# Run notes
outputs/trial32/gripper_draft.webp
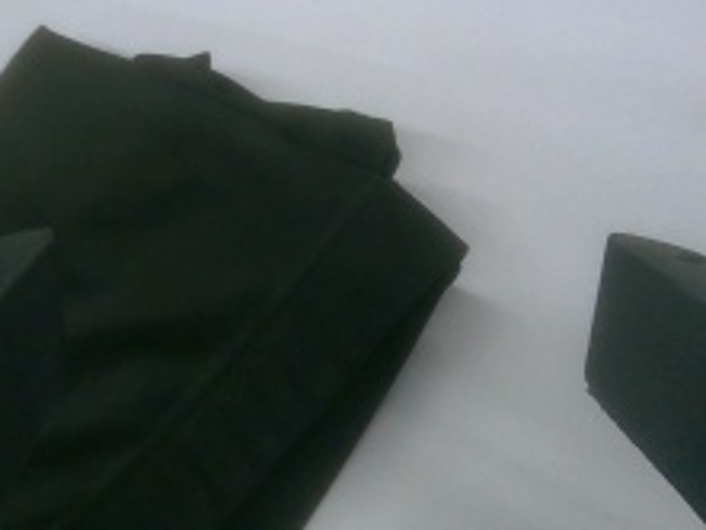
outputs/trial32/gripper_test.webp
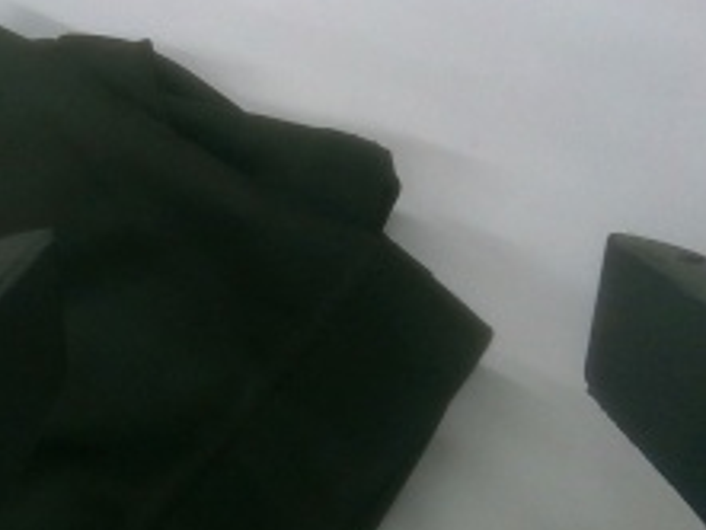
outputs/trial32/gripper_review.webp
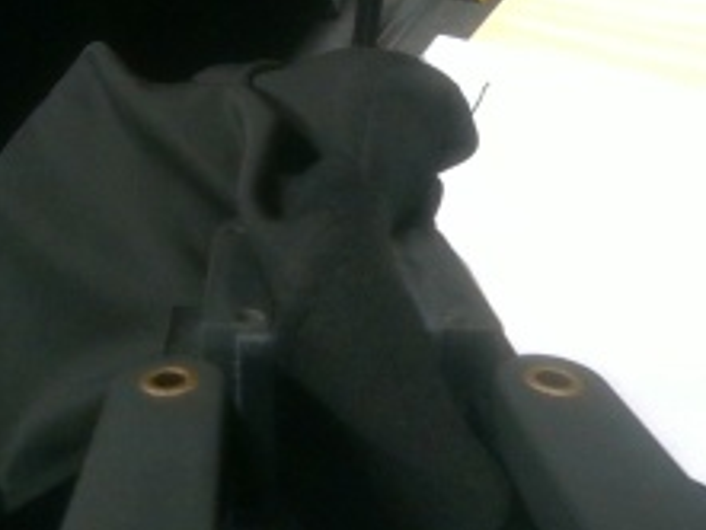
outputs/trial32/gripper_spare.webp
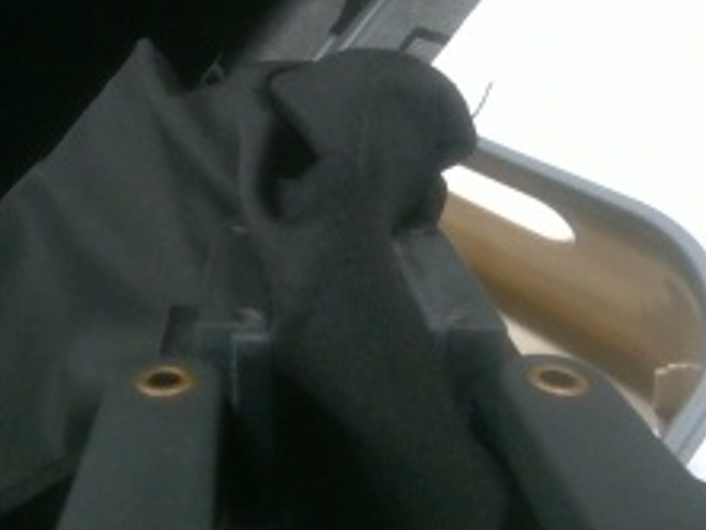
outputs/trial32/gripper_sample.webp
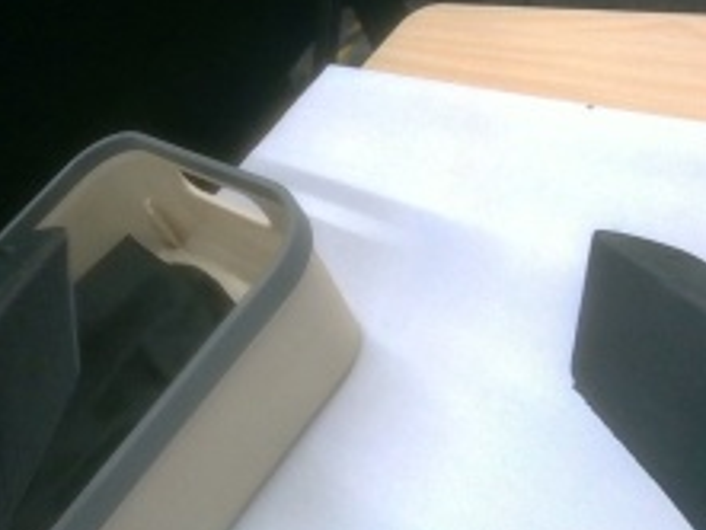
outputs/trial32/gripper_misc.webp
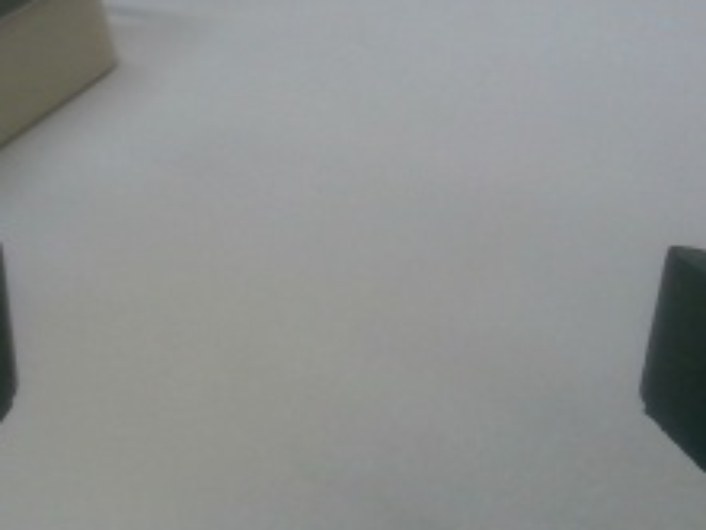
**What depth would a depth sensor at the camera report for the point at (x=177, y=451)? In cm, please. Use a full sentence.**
The distance between the lens and the point at (x=177, y=451) is 24.2 cm.

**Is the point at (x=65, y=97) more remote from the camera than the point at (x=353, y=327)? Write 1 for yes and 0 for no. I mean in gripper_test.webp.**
1

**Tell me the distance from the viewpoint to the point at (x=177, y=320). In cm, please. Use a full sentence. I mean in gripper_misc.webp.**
The distance from the camera to the point at (x=177, y=320) is 28.9 cm.

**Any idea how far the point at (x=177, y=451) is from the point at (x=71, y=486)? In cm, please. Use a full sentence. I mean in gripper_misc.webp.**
The 3D distance between the point at (x=177, y=451) and the point at (x=71, y=486) comes to 3.8 cm.

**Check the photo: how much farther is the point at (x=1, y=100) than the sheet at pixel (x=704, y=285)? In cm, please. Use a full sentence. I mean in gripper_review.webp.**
Depth-wise, the point at (x=1, y=100) exceeds the sheet at pixel (x=704, y=285) by 70.3 cm.

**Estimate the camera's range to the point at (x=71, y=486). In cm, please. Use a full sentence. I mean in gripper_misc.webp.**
The camera sees the point at (x=71, y=486) at a depth of 23.5 cm.

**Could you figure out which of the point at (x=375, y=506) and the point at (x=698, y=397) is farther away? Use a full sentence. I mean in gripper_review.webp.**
Between the point at (x=375, y=506) and the point at (x=698, y=397), the greater distance from the camera belongs to the point at (x=698, y=397).

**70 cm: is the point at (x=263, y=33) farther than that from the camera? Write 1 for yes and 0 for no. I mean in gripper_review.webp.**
1

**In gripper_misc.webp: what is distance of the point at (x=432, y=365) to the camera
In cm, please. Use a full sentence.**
The point at (x=432, y=365) has a depth from the camera of 25.8 cm.

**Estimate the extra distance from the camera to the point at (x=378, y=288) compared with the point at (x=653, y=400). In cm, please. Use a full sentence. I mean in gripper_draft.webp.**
The point at (x=378, y=288) is more remote from the camera than the point at (x=653, y=400) by 6.5 cm.

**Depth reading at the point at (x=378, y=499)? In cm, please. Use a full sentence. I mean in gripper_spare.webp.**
The distance between the camera and the point at (x=378, y=499) comes out to 7.4 cm.

